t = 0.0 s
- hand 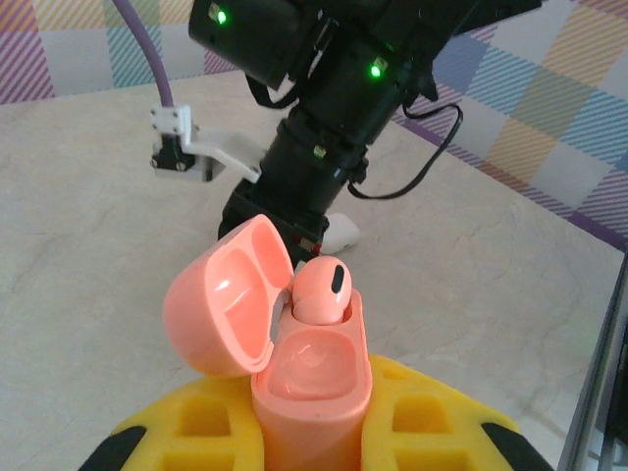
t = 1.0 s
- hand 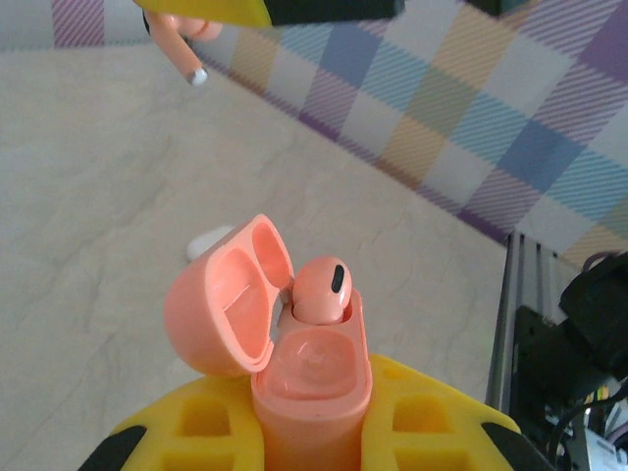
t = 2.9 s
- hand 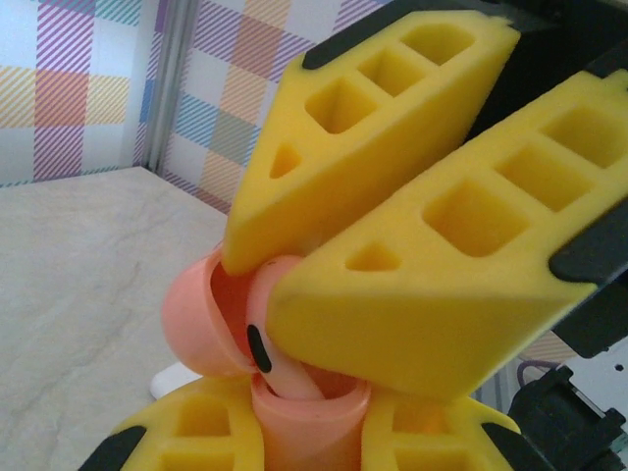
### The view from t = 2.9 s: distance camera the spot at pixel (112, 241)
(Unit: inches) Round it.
21 inches.

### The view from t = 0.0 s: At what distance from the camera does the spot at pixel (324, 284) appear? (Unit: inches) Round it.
4 inches.

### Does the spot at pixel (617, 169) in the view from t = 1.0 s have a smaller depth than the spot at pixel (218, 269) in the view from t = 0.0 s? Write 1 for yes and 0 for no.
0

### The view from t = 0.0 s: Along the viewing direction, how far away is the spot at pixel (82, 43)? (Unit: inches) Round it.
21 inches.

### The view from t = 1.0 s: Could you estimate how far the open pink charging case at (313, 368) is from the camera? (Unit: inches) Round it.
3 inches.

